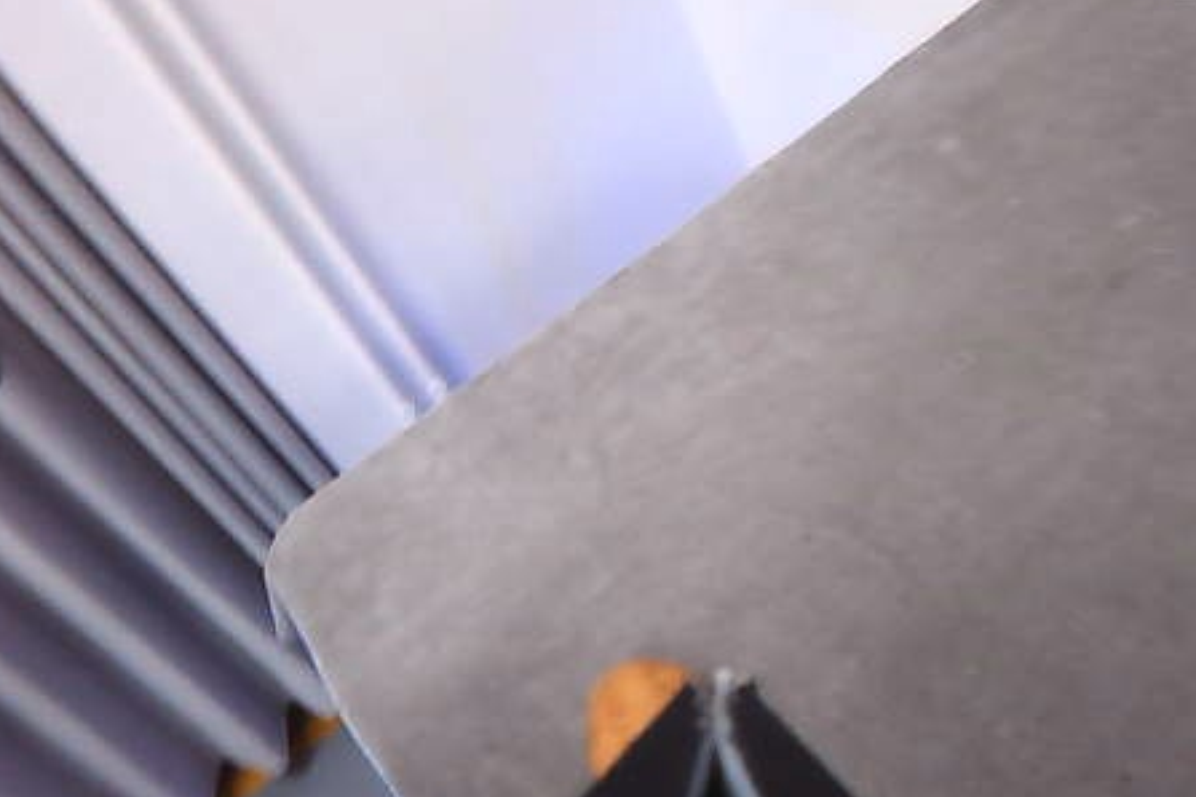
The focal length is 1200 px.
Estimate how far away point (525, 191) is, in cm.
130.2
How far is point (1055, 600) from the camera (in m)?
0.569
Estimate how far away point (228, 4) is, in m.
1.103
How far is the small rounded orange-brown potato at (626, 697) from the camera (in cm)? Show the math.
True span ≈ 5.7 cm
Endpoints: (585, 743), (661, 659)
Span in the image = √((661 − 585)² + (743 − 659)²) = 113 px
Distance from the camera = focal length × true span ÷ span in the image = 1200 × 5.7 ÷ 113 = 60.5 cm
